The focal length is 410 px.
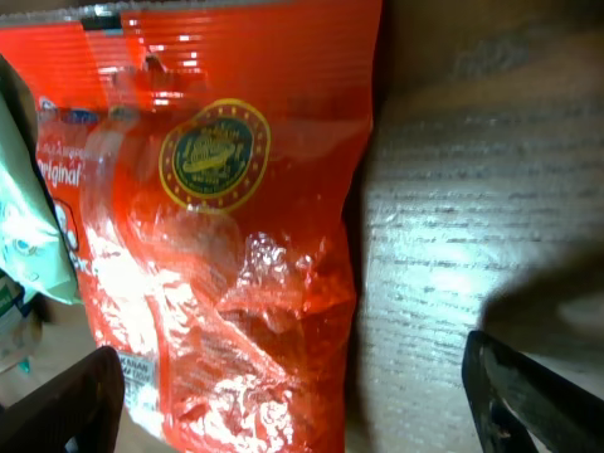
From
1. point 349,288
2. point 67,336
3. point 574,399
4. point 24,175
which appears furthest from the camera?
point 67,336

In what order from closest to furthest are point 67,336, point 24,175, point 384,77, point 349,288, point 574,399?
point 574,399 < point 384,77 < point 349,288 < point 24,175 < point 67,336

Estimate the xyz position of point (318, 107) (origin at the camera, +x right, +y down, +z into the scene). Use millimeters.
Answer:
(4, -26, 91)

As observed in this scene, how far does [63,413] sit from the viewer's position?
2.77 inches

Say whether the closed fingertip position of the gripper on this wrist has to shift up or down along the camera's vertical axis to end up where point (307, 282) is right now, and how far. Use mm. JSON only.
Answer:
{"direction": "up", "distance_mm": 21}

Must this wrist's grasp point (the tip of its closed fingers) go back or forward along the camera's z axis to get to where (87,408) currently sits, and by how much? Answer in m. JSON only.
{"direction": "back", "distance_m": 0.017}

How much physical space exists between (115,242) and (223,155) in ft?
0.136

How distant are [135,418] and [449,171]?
13.6 centimetres

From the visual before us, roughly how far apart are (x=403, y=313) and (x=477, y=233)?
0.032 m

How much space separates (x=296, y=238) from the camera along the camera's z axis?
0.307 feet

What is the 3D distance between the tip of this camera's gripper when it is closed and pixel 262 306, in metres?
0.017

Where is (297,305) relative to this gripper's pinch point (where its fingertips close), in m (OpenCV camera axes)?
(0.003, -0.015, 0.007)

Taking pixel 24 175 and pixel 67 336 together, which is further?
pixel 67 336

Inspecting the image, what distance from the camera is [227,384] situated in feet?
0.394

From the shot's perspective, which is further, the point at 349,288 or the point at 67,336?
the point at 67,336

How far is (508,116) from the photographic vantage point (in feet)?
0.258

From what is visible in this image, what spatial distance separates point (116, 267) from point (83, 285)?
0.085 ft

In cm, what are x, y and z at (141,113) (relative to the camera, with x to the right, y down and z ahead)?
(-4.3, -3.0, 10.7)

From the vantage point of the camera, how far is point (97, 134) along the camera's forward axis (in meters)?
0.110

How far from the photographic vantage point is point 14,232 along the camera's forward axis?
19.9cm

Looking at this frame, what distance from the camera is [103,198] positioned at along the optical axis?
0.107m

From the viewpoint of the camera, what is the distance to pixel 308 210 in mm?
92

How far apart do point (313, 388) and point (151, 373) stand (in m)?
0.057

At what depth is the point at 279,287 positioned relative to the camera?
99mm

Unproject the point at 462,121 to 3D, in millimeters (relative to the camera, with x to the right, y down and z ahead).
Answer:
(32, -21, 83)

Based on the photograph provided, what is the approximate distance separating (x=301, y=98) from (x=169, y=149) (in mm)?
35
